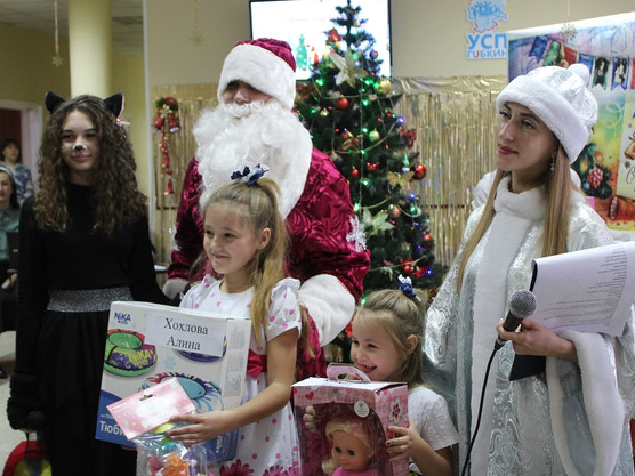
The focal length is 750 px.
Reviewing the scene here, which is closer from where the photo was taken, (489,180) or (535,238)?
(535,238)

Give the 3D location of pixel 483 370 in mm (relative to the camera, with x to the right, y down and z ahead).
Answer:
(361, 288, 1637)

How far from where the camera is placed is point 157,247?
283 inches

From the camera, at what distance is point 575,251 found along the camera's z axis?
148 cm

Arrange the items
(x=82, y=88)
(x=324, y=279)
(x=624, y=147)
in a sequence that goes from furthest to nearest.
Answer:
(x=82, y=88) → (x=624, y=147) → (x=324, y=279)

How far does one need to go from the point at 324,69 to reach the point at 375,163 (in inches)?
24.5

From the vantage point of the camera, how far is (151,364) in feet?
5.36

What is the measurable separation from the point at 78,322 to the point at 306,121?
2.48 meters

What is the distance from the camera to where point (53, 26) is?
428 inches

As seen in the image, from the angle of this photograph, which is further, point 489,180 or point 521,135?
point 489,180

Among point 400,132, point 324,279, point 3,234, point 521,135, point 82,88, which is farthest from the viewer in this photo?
point 82,88

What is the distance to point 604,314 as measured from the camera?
148cm

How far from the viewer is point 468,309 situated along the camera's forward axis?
5.62 feet

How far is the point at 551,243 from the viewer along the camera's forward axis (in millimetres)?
1539

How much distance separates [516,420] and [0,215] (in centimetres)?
479

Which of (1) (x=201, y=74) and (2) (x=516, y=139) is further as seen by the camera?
(1) (x=201, y=74)

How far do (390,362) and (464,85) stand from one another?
512 cm

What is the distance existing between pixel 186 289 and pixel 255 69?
0.70m

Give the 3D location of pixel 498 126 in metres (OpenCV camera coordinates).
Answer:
(0.41, -0.25, 1.72)

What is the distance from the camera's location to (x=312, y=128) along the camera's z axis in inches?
173

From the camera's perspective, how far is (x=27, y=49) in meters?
10.8

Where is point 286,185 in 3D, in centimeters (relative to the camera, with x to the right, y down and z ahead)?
(-9, -15, 216)

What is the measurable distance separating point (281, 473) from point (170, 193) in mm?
5375
